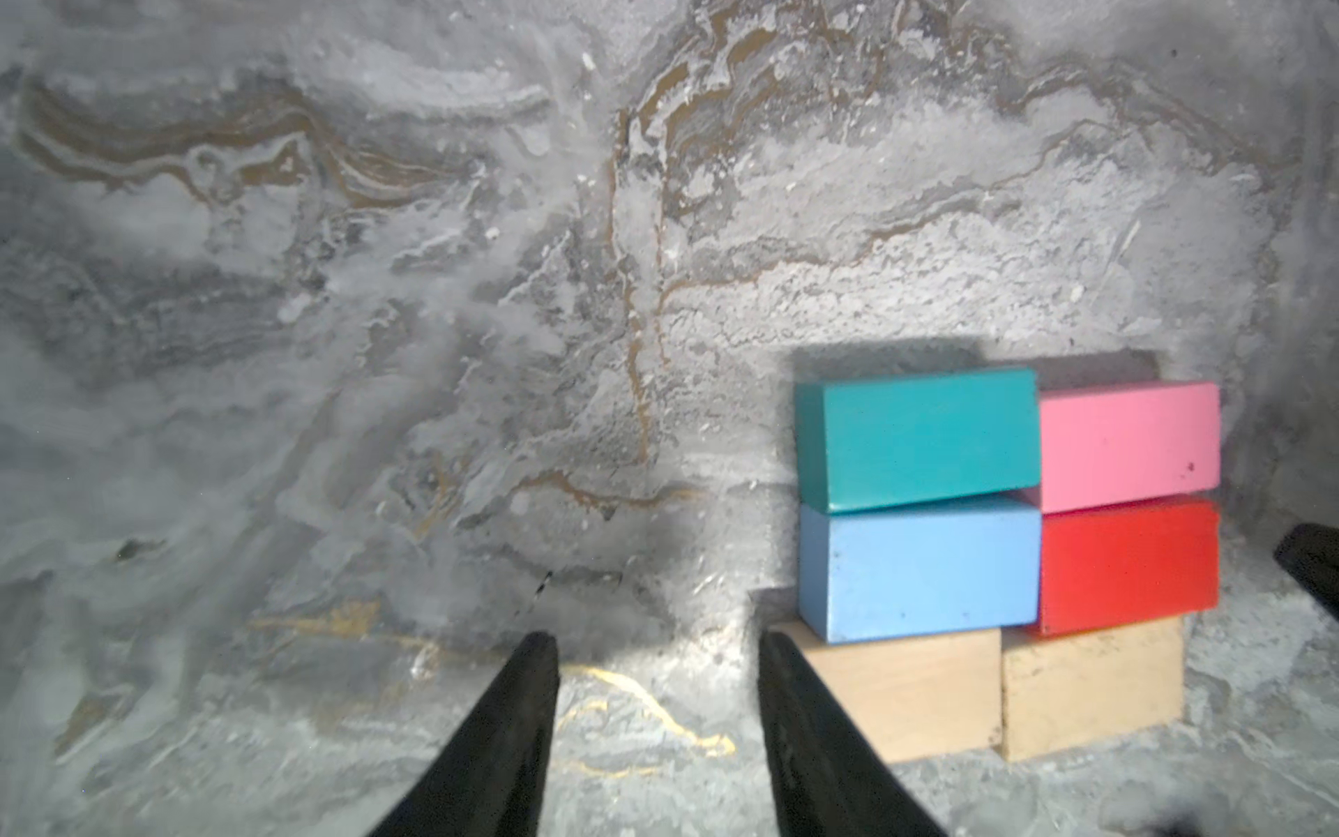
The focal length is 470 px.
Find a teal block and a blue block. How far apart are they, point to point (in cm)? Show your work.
Teal block: at (916, 434), depth ~ 11.4 cm
Blue block: at (916, 569), depth ~ 11.5 cm
Offset in the image plane ~ 3.1 cm
Depth offset = 11.5 - 11.4 = 0.1 cm
Distance = sqrt(offset in the image plane**2 + depth offset**2) = sqrt(3.1**2 + 0.1**2) = 3.1 cm
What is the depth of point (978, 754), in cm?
13.9
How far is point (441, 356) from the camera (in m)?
0.108
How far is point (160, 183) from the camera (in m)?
0.097
